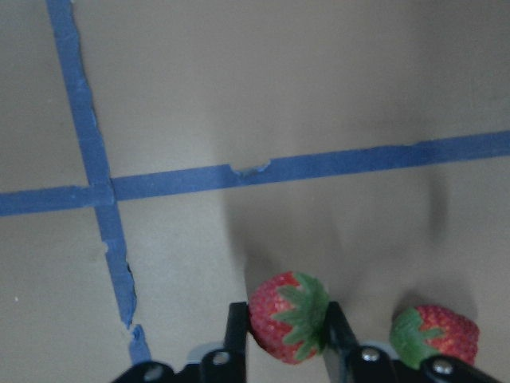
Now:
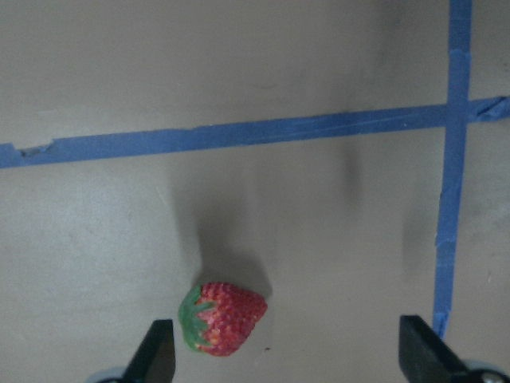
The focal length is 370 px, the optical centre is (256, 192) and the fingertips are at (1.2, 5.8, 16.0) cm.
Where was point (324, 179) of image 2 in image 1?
out of view
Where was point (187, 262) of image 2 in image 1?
[391, 282]
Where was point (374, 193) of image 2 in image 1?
out of view
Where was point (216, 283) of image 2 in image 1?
[431, 306]
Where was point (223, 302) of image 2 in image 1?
[452, 329]
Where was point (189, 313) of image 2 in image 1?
[415, 339]
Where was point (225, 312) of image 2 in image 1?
[458, 340]
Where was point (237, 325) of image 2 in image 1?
[470, 353]
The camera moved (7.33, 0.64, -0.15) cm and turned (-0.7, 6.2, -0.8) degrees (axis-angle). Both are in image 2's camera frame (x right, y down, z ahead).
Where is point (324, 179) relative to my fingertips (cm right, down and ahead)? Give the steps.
Match in image 1: out of view, so can't triangulate
Depth by eye ~ 16.7 cm
Right of the camera = (x - centre x) * depth / focal length = (324 - 256) * 16.7 / 370 = 3.1 cm
Down from the camera = (y - centre y) * depth / focal length = (179 - 192) * 16.7 / 370 = -0.6 cm
From the fingertips = (right, down, depth) - fingertips = (3.1, -0.6, 16.7) - (1.2, 5.8, 16.0) = (1.9, -6.4, 0.7) cm
Between the fingers? no
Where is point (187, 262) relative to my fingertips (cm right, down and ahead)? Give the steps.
Match in image 1: (391, 282)
Lens distortion: small
Without the rotation = (391, 282) rotated by (0.7, -6.2, 0.8) degrees = (346, 276)
Parallax in x = 346 - 187 = 159 px
Pixels from centre = 346 - 256 = 90 px
Depth = (focal length * move right - pixels from centre * move ahead) / parallax = (370 * 7.33 - 90 * (-0.15)) / 159 = (2712.1 - (-13.5)) / 159 = 2725.6 / 159 = 17.1 cm
Right of the camera = (x - centre x) * depth / focal length = (187 - 256) * 17.1 / 370 = -3.2 cm
Down from the camera = (y - centre y) * depth / focal length = (262 - 192) * 17.1 / 370 = 3.2 cm
From the fingertips = (right, down, depth) - fingertips = (-3.2, 3.2, 17.1) - (1.2, 5.8, 16.0) = (-4.4, -2.6, 1.1) cm
Between the fingers? no
